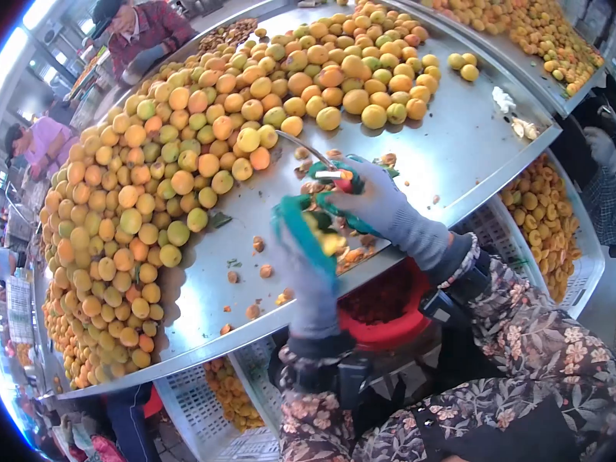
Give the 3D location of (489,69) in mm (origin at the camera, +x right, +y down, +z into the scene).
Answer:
(432, -392, 348)

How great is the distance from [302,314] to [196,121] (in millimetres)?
417

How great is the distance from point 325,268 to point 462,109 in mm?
448

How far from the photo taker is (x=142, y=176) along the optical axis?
0.379m

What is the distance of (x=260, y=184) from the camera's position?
0.425m

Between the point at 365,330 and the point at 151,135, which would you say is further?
the point at 365,330

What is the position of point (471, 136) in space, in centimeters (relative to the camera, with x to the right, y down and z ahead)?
(31.2, -18.3, 35.3)

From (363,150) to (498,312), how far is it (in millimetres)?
343

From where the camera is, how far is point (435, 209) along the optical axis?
0.334 metres

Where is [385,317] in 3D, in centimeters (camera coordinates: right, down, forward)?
(20.5, 23.5, 58.9)

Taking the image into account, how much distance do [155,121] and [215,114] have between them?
0.136m

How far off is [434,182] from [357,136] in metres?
0.165

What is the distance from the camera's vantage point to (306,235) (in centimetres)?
23.3

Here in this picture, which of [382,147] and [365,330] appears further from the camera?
[365,330]

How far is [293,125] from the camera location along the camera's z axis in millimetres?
414

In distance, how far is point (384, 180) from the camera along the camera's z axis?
0.242m

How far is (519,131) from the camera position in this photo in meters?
0.321

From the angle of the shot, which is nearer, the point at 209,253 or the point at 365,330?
the point at 209,253

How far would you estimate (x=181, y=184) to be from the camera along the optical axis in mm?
399

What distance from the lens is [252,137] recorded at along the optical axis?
0.389 metres

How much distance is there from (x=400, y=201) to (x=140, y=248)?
470 millimetres
